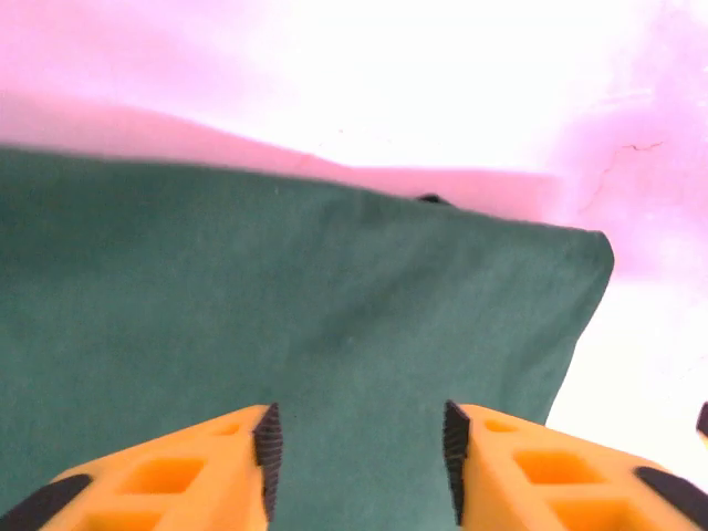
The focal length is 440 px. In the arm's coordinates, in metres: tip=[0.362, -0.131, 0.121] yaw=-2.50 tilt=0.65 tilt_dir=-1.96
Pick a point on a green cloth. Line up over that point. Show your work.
Green cloth: at (178, 295)
Going straight down, the gripper lands at: (231, 328)
Offset right in the picture ≈ -0.019 m
Offset up in the picture ≈ 0.015 m
Picture right, in the arm's axes = (cos(yaw), sin(yaw)) = (cos(-2.50), sin(-2.50)) = (-0.801, -0.598)
Picture up, in the arm's axes = (-sin(yaw), cos(yaw)) = (0.598, -0.801)
Move = offset right · picture right + offset up · picture up = -0.019 · (-0.801, -0.598) + 0.015 · (0.598, -0.801) = (0.024, -0.001) m
Goal = tip + move = (0.362, -0.131) + (0.024, -0.001) = (0.386, -0.132) m
Distance to move = √(0.024² + (-0.001)²) = 0.024 m
Lined up already (within 0.02 m)? 0.024 ≥ 0.02, so no
